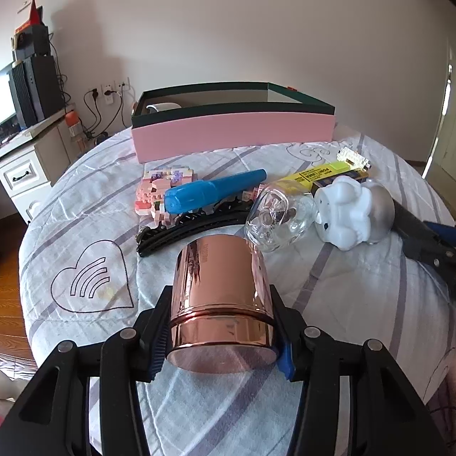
(1) Taking depth into account, what's the distance between the white figurine at pixel [343, 214] and the black hair clip at pixel [186, 228] in inches?
Solution: The estimated distance from the black hair clip at pixel [186, 228] to the white figurine at pixel [343, 214] is 4.0 inches.
(2) Taking depth into account, what's the distance between the shiny copper cup at pixel [222, 292] and the block toy at pixel [158, 185] in inches?
Solution: The estimated distance from the block toy at pixel [158, 185] to the shiny copper cup at pixel [222, 292] is 4.5 inches.
(3) Taking depth into account, what's the distance between the striped bedspread at pixel [80, 228] and the blue tube at pixel [211, 189] in inches?
Solution: The estimated distance from the blue tube at pixel [211, 189] to the striped bedspread at pixel [80, 228] is 4.6 inches.
(4) Taking depth into account, what's the distance between the yellow carton at pixel [326, 175] and the pink box at pixel [233, 132] in inches?
Solution: The estimated distance from the pink box at pixel [233, 132] to the yellow carton at pixel [326, 175] is 4.8 inches.
(5) What would you say the width of the blue tube at pixel [211, 189] is in inches?
Solution: For the blue tube at pixel [211, 189], the width is 0.6 inches.
